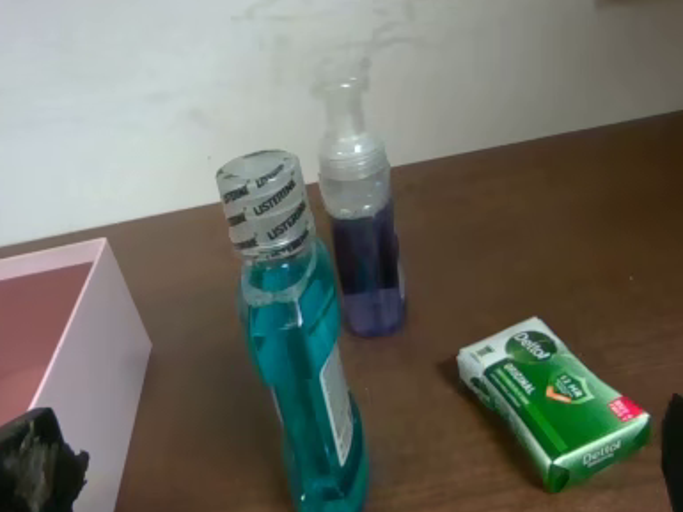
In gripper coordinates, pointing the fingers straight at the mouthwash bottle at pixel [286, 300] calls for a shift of 2.0 cm to the left and 4.1 cm down.
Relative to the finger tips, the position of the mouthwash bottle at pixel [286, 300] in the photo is higher.
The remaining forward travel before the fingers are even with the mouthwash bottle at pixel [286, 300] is 11.1 cm.
